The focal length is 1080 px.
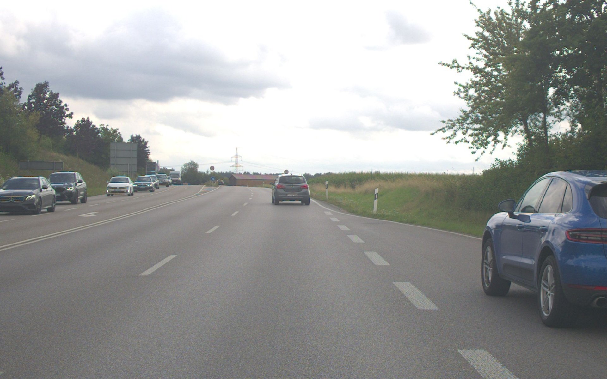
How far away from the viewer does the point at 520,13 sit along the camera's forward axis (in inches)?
1623

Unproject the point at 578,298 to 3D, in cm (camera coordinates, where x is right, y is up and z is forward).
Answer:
(265, -108, 1038)

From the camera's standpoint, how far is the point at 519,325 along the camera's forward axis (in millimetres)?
11278

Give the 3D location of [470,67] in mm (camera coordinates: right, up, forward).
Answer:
(6713, 4658, 42953)

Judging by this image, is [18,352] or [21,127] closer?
[18,352]

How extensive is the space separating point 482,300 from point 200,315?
12.0ft

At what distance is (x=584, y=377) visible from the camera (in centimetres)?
826

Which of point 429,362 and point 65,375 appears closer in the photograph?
point 65,375

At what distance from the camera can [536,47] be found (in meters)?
38.9

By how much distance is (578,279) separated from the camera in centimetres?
1028

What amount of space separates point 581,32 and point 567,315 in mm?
26677

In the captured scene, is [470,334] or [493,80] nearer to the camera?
[470,334]

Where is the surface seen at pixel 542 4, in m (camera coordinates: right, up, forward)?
(8.18, 6.11, 36.73)

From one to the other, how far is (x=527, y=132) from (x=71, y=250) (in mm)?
22174

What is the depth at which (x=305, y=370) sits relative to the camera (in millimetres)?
8438

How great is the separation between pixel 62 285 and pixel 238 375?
7.02 metres

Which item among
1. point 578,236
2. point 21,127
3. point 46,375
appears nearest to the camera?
point 46,375

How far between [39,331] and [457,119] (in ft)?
115

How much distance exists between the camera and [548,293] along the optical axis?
37.6ft

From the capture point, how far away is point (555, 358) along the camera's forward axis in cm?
918

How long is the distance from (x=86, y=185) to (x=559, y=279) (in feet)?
155

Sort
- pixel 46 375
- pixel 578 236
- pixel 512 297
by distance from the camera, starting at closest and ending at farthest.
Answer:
1. pixel 46 375
2. pixel 578 236
3. pixel 512 297

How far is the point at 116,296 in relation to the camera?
43.0 ft
